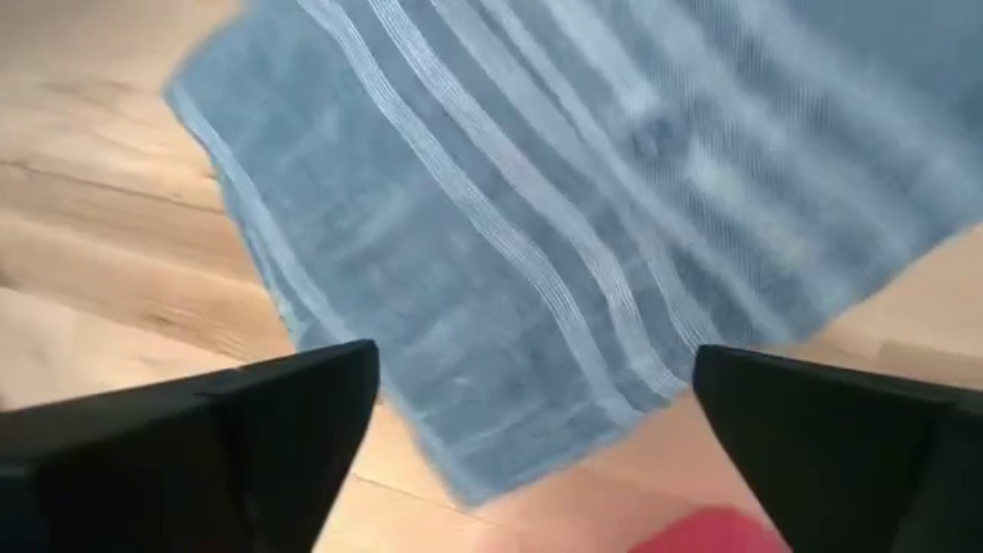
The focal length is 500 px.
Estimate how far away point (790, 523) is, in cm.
7.9
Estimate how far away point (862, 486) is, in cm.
6.6
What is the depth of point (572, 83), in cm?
19.2
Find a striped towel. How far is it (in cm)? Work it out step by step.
Pixel: (558, 189)
Opposite edges: (252, 251), (923, 251)
Apparent size = 923 − 252 = 671 px
Actual size ≈ 28.0 cm
Distance = focal length × actual size ÷ apparent size = 500 × 28.0 ÷ 671 = 20.9 cm
